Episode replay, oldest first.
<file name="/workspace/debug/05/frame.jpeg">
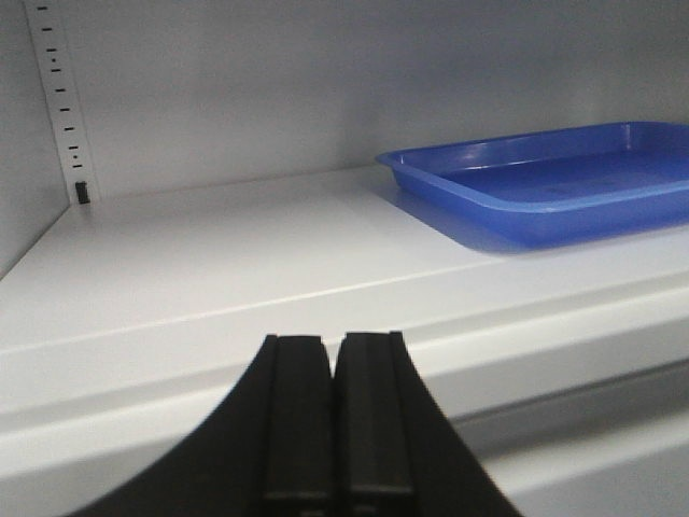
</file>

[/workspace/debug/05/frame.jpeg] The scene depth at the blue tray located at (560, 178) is 49.7 centimeters.
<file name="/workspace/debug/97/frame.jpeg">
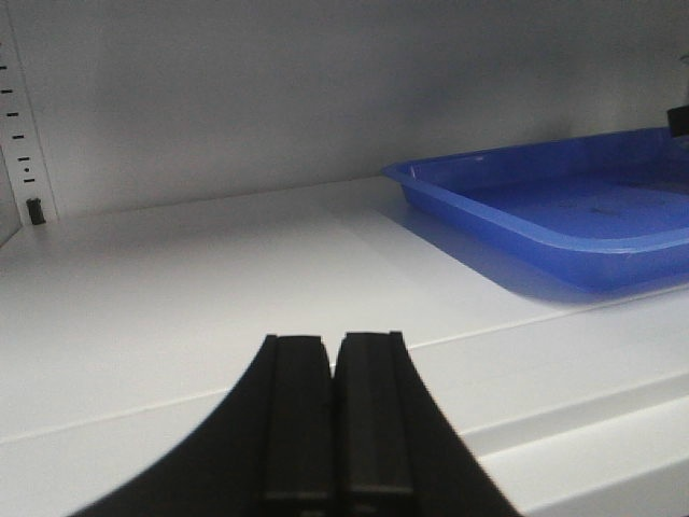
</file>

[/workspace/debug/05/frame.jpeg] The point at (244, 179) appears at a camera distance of 62.8 centimeters.
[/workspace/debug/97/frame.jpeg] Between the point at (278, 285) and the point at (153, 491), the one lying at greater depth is the point at (278, 285).
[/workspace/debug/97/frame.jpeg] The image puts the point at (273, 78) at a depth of 53.3 centimeters.
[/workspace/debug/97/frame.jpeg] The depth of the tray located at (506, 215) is 29.2 centimeters.
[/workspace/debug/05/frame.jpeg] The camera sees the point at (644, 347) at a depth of 24.9 centimeters.
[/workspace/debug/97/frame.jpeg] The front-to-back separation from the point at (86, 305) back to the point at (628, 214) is 6.9 centimeters.
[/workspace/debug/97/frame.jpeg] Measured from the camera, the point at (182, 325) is 26.8 centimeters away.
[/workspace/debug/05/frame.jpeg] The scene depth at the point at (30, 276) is 36.8 centimeters.
